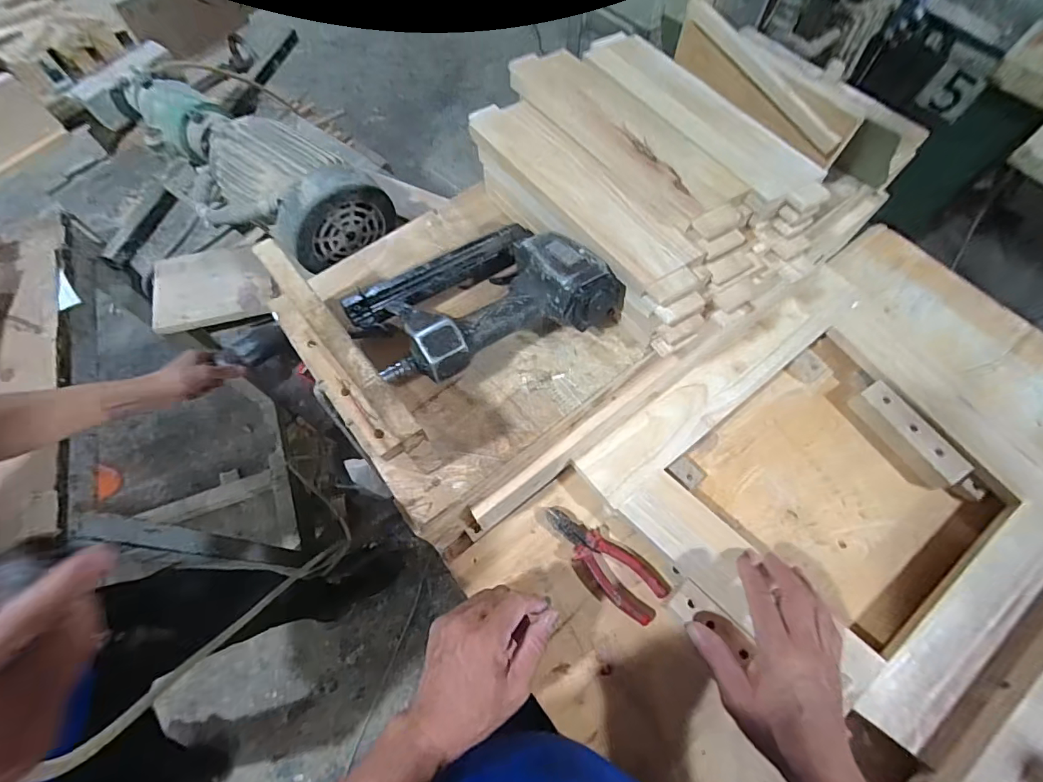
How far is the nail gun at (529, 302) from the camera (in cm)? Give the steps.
Opposite edges: (358, 337), (602, 258)
Real span across the line of sight ≈ 25.2 cm
Span in the image = √((602 − 358)² + (337 − 258)²) = 256 px
Focal length ≈ 460 px
Depth = focal length × real span / span in the image = 460 × 25.2 / 256 = 45.3 cm
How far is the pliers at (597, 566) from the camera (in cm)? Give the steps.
Opposite edges: (543, 511), (670, 594)
Real span across the line of sight ≈ 17.4 cm
Span in the image = √((670 − 543)² + (594 − 511)²) = 152 px
Depth = focal length × real span / span in the image = 460 × 17.4 / 152 = 52.7 cm
